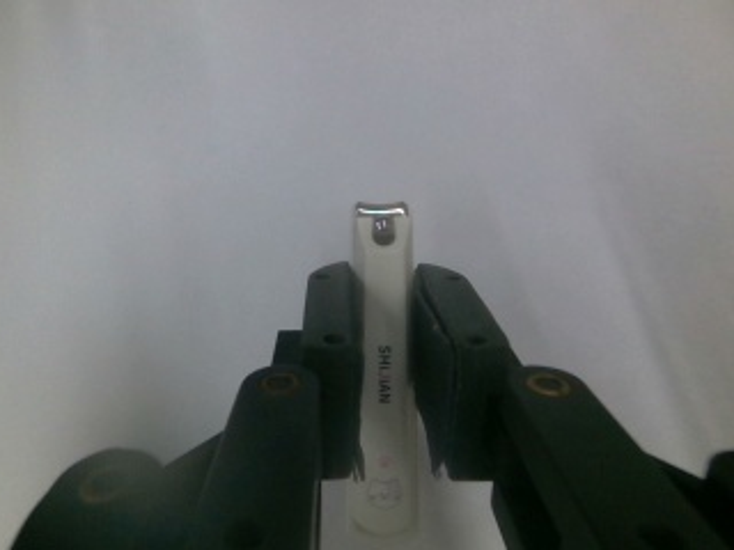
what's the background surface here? plain whitish cloth-like surface
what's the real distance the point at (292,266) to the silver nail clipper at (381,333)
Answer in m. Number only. 0.067
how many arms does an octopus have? eight
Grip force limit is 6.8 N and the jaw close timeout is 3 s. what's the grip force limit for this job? The grip force limit is 6.8 N.
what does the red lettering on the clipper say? The lettering isn't red, it's black, and it reads SHIJIAN or something close to that.
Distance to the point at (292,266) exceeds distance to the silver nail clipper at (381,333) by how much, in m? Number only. 0.061
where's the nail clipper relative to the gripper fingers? The nail clipper is between the two gripper fingers.
